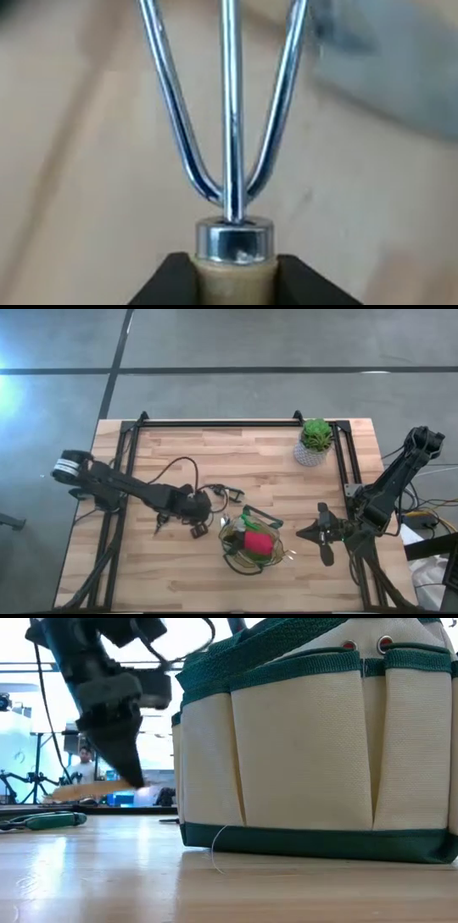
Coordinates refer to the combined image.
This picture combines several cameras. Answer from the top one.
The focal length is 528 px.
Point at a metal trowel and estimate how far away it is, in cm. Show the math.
Position in the image: (409, 60)
Opposite edges: (387, 115), (440, 16)
Apparent span = √((440 − 387)² + (115 − 16)²) = 112 px
Real span ≈ 3.7 cm
Depth = focal length × real span / apparent span = 528 × 3.7 / 112 = 17.4 cm
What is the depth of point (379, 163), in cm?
16.1
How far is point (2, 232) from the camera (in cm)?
15.5
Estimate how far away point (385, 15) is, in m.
0.165
